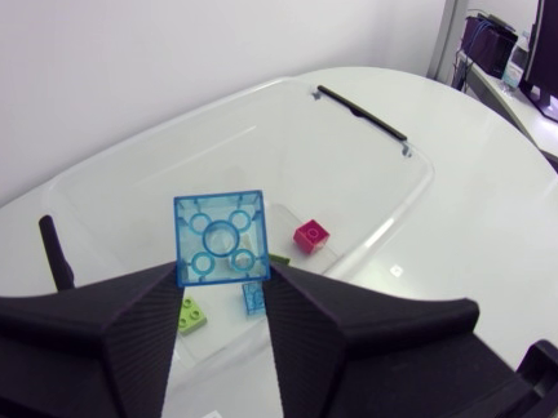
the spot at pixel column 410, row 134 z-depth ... 55.7 cm.
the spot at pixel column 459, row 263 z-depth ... 37.6 cm.
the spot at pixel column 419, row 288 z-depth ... 34.9 cm.
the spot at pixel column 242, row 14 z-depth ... 47.6 cm.
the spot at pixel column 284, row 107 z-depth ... 30.9 cm.
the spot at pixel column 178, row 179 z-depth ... 26.7 cm.
